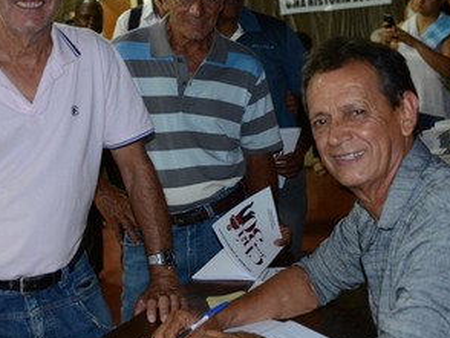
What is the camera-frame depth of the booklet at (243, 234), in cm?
208.4
